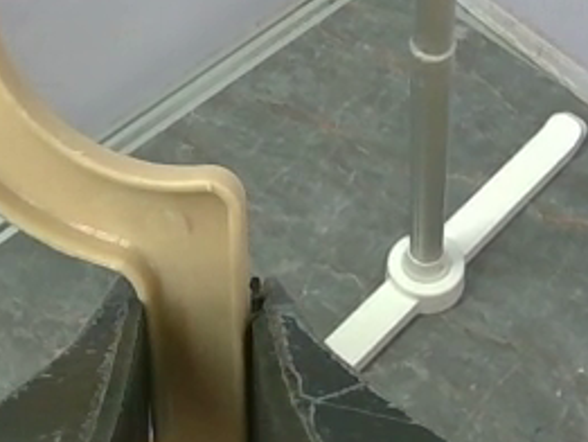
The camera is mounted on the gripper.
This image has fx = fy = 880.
depth to pixel (564, 231) ... 70.5 centimeters
Euclidean distance pixel (564, 231) to pixel (102, 251) ... 62.9 centimeters
estimated depth of pixel (566, 129) ... 73.3 centimeters
closer one (pixel (559, 361), pixel (345, 149)) ... Pixel (559, 361)
pixel (197, 120) to pixel (559, 361) straight line ... 36.8 centimeters
pixel (102, 251) depth ... 12.2 centimeters
depth reading for pixel (197, 120) ... 79.7 centimeters
